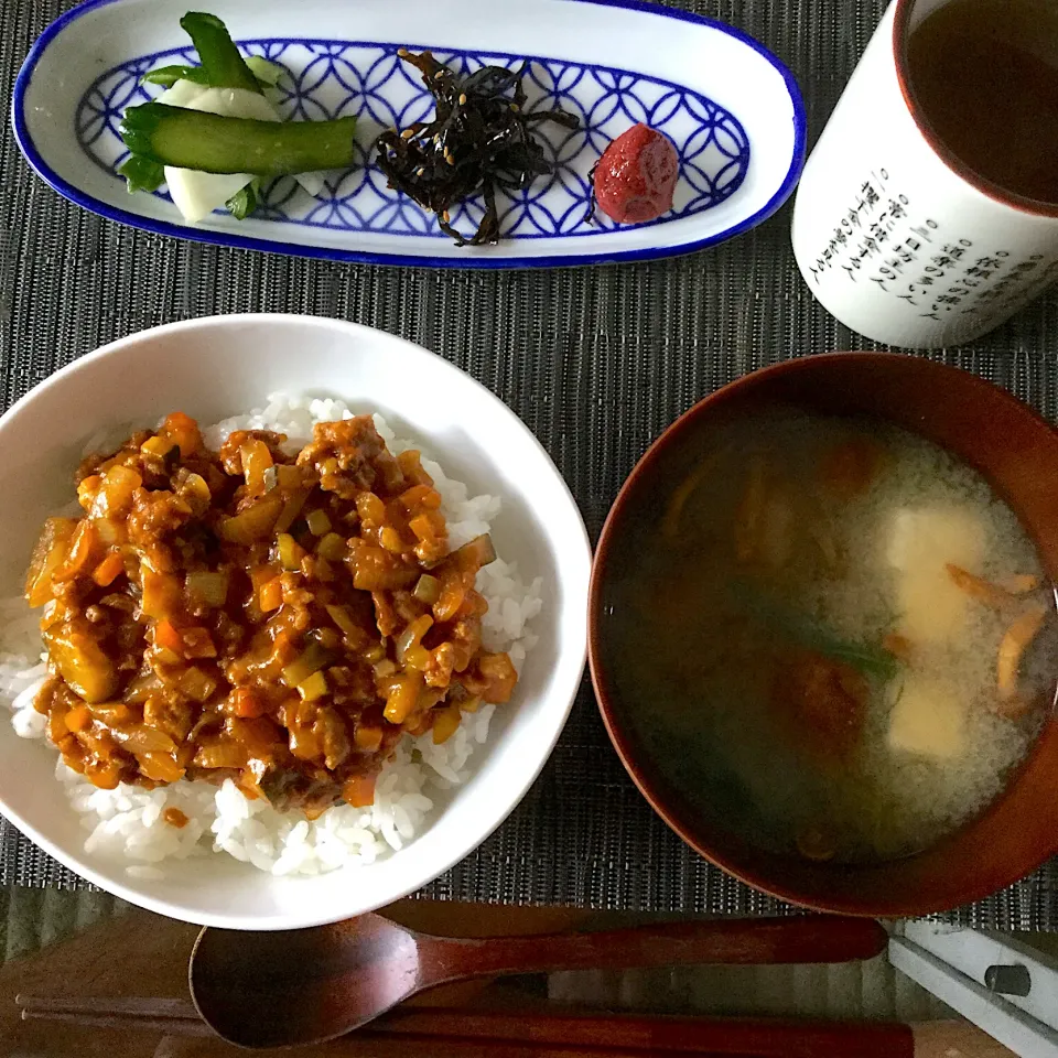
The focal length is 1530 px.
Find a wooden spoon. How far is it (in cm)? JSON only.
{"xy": [409, 964], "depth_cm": 39.5}
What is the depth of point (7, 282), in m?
0.390
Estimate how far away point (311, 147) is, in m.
0.378
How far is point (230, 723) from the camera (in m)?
0.325
